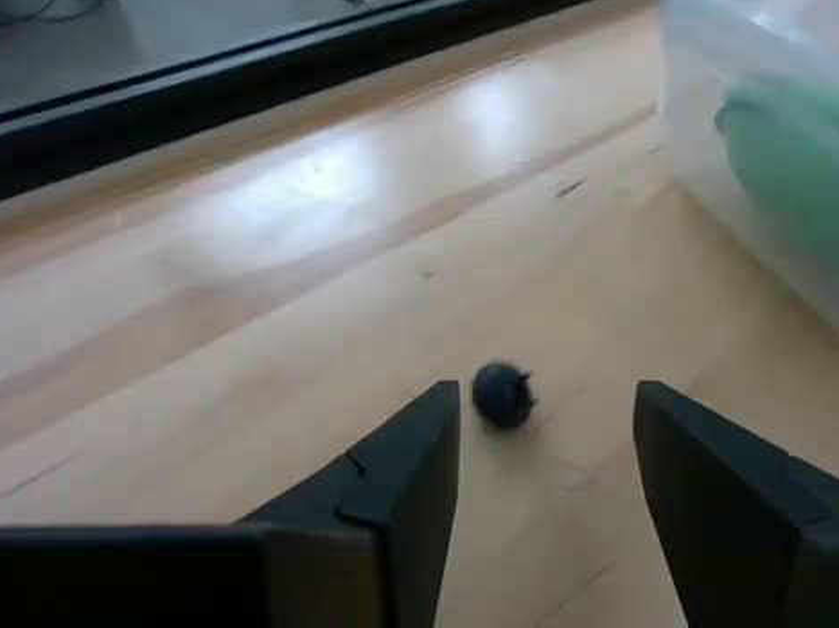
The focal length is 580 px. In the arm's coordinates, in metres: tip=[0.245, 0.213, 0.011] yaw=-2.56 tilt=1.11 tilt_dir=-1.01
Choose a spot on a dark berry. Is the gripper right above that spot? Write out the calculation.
Dark berry: pixel (502, 393)
Where the gripper would land: (544, 486)
Error right in the picture ~ -0.010 m
Error up in the picture ~ 0.020 m
Picture right, in the arm's axes = (cos(yaw), sin(yaw)) = (cos(-2.56), sin(-2.56)) = (-0.836, -0.549)
Picture up, in the arm's axes = (-sin(yaw), cos(yaw)) = (0.549, -0.836)
Move = error right * picture right + error up * picture up = -0.010 * (-0.836, -0.549) + 0.020 * (0.549, -0.836) = (0.019, -0.011) m
Target = tip + move = (0.245, 0.213) + (0.019, -0.011) = (0.264, 0.202) m
Distance to move = sqrt(0.019**2 + (-0.011)**2) = 0.022 m
Lined up (within 0.02 m)? 0.022 >= 0.02, so no
